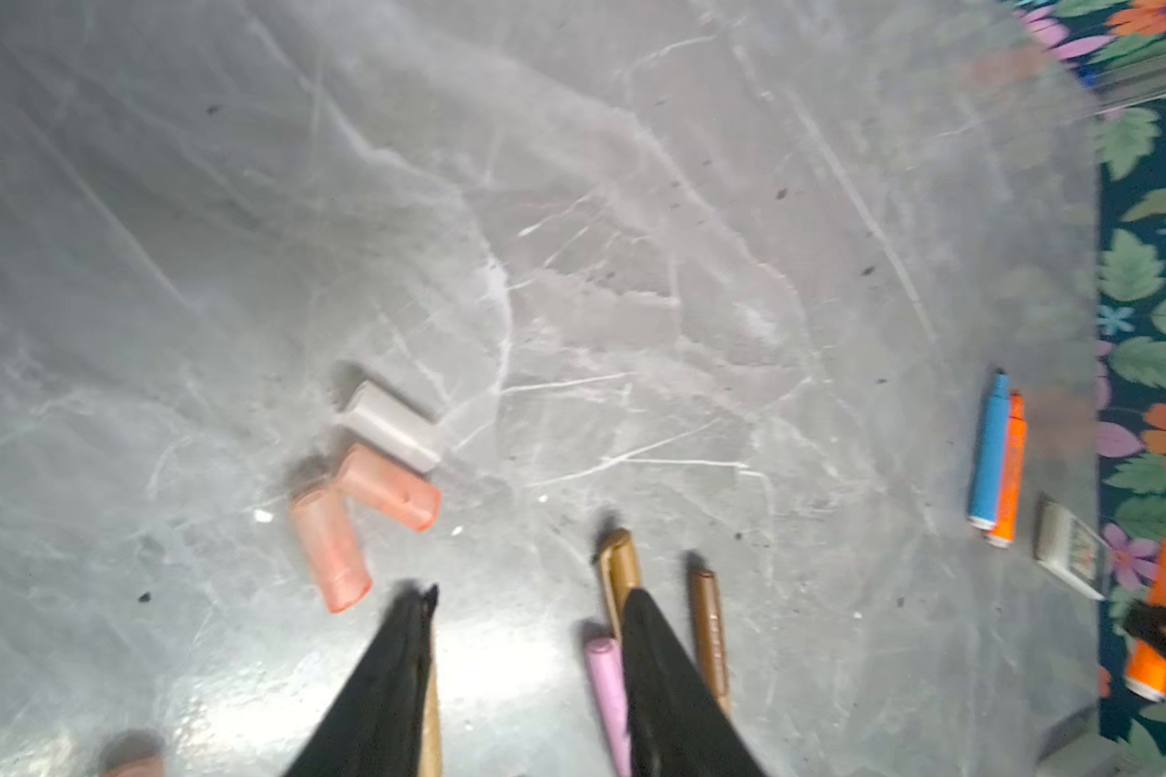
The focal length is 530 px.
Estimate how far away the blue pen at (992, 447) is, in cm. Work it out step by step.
Physical size ~ 11.9 cm
Endpoints: (981, 528), (1003, 373)
Apparent size = sqrt((1003 - 981)**2 + (528 - 373)**2) = 157 px
Depth = focal length * physical size / apparent size = 530 * 11.9 / 157 = 40.2 cm
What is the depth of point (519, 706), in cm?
21.7
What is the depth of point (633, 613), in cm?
8.8
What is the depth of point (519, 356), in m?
0.222
